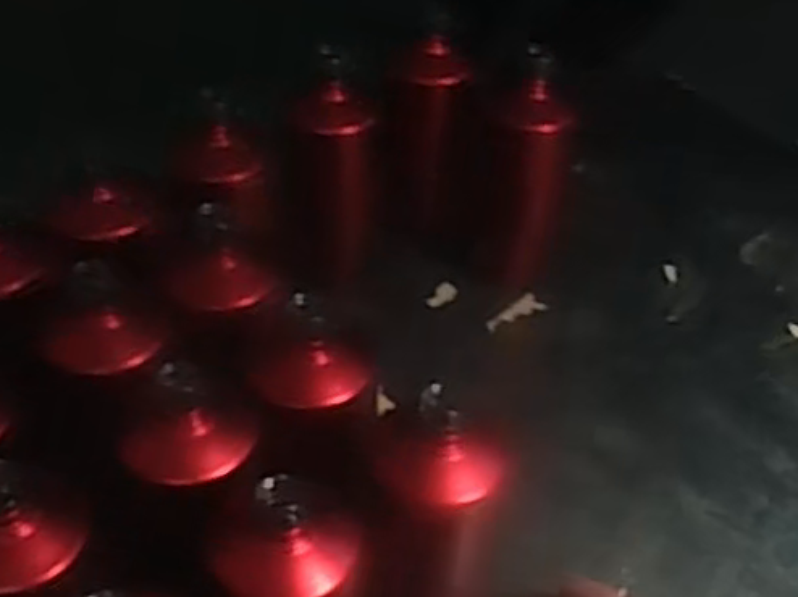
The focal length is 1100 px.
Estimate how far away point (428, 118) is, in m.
0.94
